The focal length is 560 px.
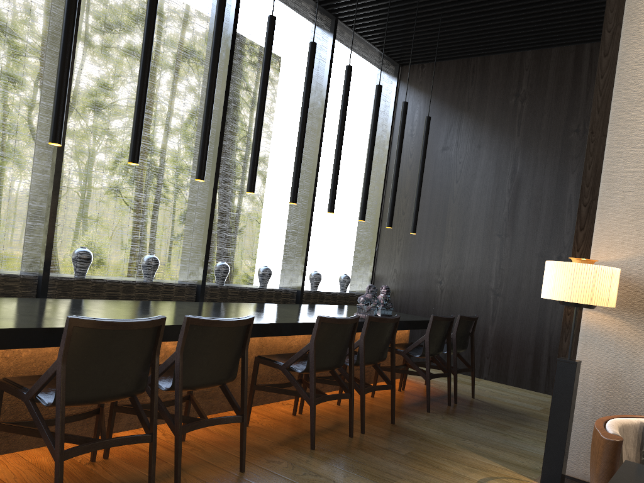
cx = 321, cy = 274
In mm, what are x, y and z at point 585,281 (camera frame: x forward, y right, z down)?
(2873, 1358, 36)

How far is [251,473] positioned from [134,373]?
90 cm

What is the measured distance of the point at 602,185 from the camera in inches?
128

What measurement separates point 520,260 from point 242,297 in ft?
10.6

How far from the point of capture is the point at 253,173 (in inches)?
156

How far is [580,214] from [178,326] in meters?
2.43

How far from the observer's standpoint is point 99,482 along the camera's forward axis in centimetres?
260

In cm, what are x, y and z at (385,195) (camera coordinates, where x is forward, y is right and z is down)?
(762, 87, -108)

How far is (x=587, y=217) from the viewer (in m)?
3.29

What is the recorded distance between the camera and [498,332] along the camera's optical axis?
659 centimetres

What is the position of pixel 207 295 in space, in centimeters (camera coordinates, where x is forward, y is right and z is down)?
(540, -111, 20)

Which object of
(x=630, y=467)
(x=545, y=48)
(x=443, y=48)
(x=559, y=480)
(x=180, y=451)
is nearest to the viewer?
(x=630, y=467)

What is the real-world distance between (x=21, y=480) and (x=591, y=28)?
21.1 feet

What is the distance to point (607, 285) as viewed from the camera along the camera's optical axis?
2873mm

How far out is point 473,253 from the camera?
6.83 meters

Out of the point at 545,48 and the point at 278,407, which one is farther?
the point at 545,48

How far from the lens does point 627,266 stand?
315cm

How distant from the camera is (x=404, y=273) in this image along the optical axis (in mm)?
7385

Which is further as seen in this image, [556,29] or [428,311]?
[428,311]

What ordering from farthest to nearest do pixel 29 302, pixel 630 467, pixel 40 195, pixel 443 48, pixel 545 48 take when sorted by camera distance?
pixel 443 48 → pixel 545 48 → pixel 40 195 → pixel 29 302 → pixel 630 467

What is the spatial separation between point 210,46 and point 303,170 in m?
1.86

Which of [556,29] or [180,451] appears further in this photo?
[556,29]

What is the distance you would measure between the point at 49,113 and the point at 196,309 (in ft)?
5.94
